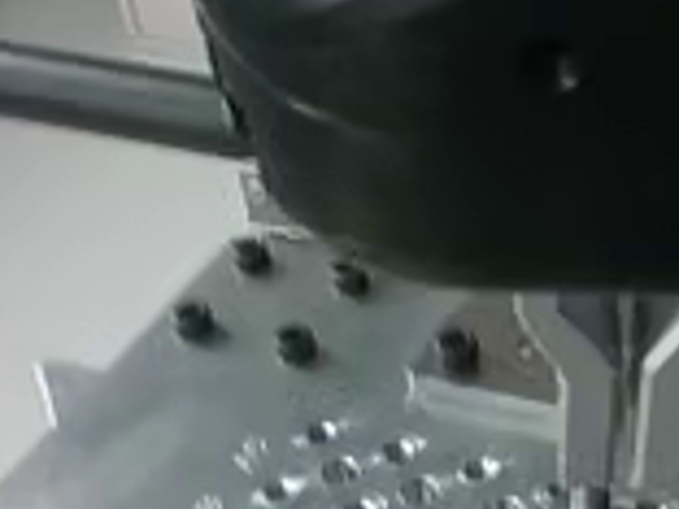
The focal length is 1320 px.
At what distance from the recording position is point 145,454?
31.2cm

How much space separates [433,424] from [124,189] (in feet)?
4.949

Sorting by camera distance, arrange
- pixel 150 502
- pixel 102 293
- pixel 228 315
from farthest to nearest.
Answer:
pixel 102 293 → pixel 228 315 → pixel 150 502

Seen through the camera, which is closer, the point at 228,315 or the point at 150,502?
the point at 150,502

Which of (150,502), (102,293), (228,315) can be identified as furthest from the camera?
(102,293)

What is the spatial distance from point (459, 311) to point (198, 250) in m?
1.338

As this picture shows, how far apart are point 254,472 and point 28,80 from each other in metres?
0.282

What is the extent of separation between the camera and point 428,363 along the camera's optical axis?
318 millimetres

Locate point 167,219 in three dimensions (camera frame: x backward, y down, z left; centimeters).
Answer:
(-171.5, -4.2, 21.2)

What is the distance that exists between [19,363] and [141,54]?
669 millimetres

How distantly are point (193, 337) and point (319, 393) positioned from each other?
4.1 cm

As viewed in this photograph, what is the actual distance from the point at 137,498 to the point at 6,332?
1.321 m

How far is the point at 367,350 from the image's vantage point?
334 mm

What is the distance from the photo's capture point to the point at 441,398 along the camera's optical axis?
312mm

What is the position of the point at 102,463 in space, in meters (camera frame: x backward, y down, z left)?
(-0.312, 0.048, 0.054)

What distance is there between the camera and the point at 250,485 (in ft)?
0.982

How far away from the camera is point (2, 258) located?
66.71 inches

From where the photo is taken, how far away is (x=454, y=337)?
1.046ft

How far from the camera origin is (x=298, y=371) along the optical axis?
33.0 centimetres

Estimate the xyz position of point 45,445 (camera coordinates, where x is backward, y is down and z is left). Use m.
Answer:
(-0.320, 0.045, 0.068)

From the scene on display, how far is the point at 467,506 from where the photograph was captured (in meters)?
0.283
